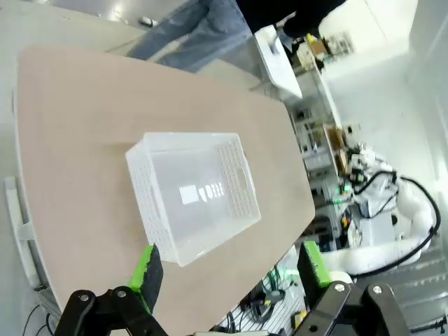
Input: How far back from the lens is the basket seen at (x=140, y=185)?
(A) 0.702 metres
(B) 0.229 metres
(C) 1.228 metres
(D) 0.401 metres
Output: (D)
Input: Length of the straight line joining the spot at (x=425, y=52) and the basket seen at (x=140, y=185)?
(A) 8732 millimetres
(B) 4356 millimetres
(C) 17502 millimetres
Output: (B)
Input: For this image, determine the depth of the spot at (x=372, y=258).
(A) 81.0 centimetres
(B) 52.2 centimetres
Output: (A)
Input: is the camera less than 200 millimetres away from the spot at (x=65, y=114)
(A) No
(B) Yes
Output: (A)
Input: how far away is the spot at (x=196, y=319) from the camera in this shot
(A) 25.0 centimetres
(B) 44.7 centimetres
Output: (B)
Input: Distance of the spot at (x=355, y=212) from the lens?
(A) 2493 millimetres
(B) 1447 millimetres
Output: (A)
